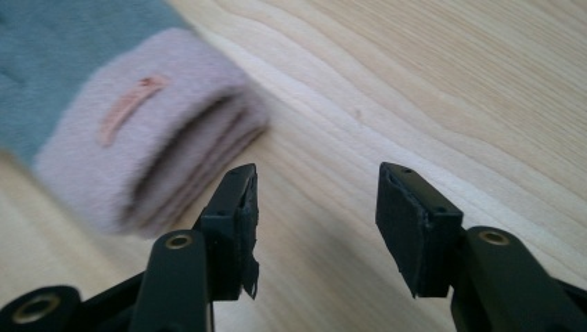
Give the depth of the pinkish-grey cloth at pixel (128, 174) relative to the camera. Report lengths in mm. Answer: 104 millimeters
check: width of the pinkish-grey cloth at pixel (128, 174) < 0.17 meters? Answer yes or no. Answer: yes
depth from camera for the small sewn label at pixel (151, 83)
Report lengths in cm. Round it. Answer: 11 centimeters
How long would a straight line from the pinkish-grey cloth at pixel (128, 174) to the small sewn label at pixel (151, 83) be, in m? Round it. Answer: 0.03 meters
